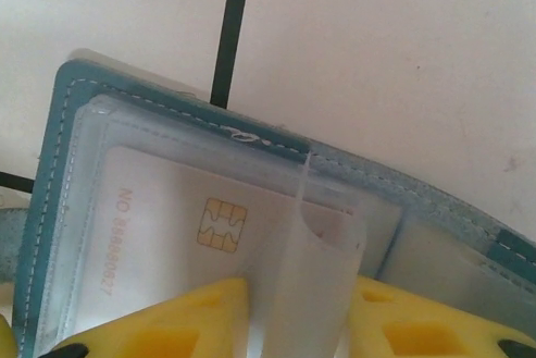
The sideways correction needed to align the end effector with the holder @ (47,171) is 55 mm to the left.
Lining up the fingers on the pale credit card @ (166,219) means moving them 26 mm to the left and 17 mm up.
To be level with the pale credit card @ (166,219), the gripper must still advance 6 mm.
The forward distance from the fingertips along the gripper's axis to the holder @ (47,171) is 16 mm.
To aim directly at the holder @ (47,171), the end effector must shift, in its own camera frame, up.
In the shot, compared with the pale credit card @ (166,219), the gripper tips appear lower.
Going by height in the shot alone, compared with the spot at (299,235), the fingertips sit lower.
